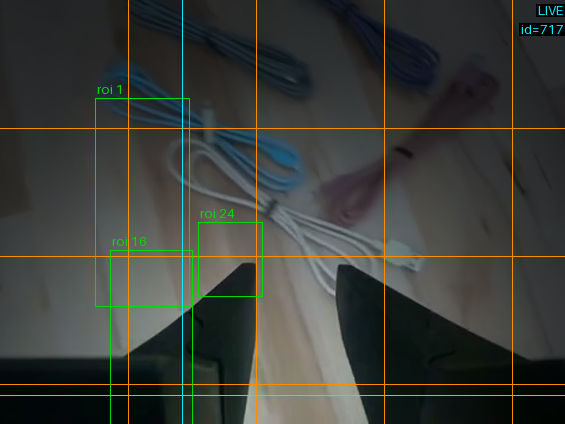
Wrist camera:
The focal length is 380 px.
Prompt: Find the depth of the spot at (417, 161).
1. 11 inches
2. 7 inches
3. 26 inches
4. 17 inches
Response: 1.

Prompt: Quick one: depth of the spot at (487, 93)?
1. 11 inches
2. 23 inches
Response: 1.

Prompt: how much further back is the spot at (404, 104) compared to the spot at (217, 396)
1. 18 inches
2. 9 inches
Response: 2.

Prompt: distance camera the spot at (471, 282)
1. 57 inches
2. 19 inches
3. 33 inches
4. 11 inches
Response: 4.

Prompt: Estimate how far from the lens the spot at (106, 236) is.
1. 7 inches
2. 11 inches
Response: 2.

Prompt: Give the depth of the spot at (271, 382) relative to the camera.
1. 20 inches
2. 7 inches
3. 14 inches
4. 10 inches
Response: 4.

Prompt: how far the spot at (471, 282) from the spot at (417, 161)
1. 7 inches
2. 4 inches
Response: 2.

